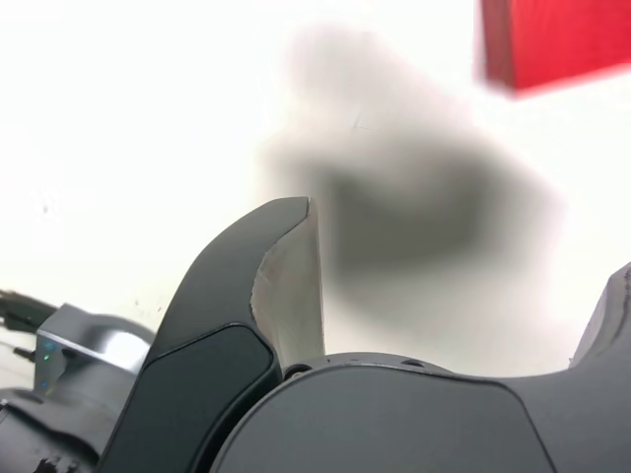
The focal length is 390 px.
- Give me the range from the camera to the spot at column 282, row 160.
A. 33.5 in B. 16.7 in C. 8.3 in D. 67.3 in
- C
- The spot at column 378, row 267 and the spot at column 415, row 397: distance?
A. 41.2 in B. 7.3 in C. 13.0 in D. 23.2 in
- B
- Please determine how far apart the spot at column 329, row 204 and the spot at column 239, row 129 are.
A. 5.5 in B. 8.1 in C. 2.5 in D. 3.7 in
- C
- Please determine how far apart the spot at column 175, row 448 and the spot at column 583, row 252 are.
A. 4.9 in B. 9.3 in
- B
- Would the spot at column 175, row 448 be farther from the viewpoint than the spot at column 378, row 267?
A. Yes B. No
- B
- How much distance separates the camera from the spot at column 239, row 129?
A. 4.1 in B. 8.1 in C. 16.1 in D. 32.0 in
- B
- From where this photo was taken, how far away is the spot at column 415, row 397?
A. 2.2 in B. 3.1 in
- A
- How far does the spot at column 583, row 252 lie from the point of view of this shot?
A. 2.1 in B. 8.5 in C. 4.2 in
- B
